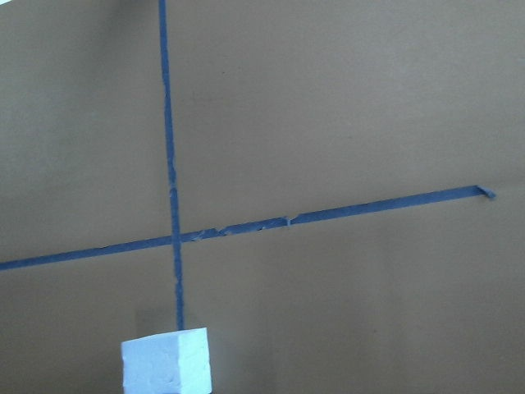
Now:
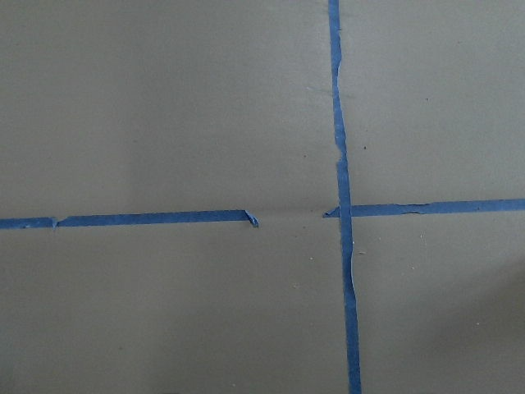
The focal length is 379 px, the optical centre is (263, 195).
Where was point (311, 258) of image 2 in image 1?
out of view
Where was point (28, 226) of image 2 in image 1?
[264, 227]
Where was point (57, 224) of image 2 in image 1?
[291, 222]
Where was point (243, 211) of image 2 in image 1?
[475, 186]
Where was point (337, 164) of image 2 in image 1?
out of view
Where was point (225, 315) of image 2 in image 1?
[479, 290]
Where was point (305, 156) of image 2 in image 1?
out of view
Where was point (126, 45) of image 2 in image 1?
[323, 54]
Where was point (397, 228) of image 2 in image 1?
out of view
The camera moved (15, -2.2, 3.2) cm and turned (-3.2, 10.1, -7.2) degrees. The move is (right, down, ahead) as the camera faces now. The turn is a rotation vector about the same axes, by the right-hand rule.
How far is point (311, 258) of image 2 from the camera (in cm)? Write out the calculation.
Same point in image 1: out of view, so can't triangulate
Depth by eye ~ 33.3 cm
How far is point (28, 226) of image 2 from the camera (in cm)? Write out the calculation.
Same point in image 1: (264, 227)
Lens distortion: small
Without the rotation = (264, 227) rotated by (3.2, -10.1, 7.2) degrees = (194, 202)
Disparity in x = 194 - 28 = 166 px
Pixels from centre = 194 - 263 = -69 px
Depth = (focal length * move right - pixels from centre * move ahead) / disparity = (379 * 15 - (-69) * 3.2) / 166 = (5685 - (-220.8)) / 166 = 5905.8 / 166 = 35.6 cm
